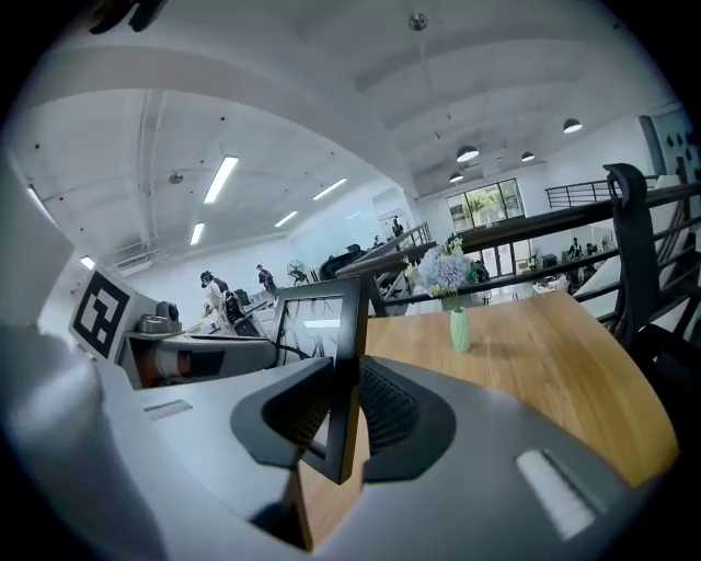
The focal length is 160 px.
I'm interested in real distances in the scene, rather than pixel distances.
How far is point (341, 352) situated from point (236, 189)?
5.062 meters

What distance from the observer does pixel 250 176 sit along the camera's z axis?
337.2 centimetres

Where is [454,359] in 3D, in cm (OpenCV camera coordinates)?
(28.6, 22.6, 38.4)

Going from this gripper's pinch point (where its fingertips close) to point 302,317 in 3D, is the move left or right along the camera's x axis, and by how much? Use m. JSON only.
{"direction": "left", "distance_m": 0.035}

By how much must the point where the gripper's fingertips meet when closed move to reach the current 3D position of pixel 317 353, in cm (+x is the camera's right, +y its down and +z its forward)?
(-1.9, 0.9, 2.0)

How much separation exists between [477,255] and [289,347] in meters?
8.564

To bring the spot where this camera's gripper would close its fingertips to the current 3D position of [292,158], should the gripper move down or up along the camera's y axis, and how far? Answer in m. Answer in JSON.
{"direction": "up", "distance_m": 2.967}

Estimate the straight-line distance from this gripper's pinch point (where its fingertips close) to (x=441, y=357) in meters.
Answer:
0.445

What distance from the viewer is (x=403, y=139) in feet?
12.175

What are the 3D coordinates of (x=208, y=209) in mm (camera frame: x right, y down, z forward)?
(-3938, -1898, 3642)

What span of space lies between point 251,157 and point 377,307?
396.8 cm

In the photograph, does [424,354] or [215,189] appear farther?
[215,189]

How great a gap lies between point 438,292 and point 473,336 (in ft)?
0.922

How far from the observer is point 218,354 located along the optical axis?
0.104 metres

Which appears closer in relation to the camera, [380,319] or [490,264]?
[380,319]

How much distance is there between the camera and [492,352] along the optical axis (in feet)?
1.117

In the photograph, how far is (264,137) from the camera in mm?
2415

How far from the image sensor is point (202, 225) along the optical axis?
3.055 m

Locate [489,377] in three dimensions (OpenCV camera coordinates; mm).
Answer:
(323, 232, 282)

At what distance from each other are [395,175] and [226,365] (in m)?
4.136

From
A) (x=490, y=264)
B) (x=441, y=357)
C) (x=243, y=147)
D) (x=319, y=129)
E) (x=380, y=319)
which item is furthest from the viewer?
(x=490, y=264)

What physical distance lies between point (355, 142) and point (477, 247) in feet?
6.113

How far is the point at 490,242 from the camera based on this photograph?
1.763 ft

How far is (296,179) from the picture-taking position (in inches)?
173.81

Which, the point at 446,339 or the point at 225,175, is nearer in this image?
the point at 446,339

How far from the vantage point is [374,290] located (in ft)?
2.917

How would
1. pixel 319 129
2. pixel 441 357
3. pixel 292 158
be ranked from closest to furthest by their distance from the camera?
pixel 441 357, pixel 319 129, pixel 292 158
